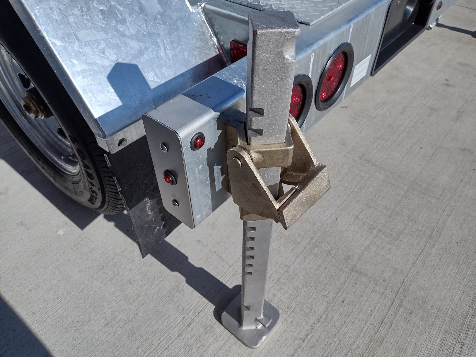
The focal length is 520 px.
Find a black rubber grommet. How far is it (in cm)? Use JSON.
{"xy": [343, 80], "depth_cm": 131.3}
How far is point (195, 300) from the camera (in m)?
1.43
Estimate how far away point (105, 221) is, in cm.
165.2
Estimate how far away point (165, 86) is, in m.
1.13
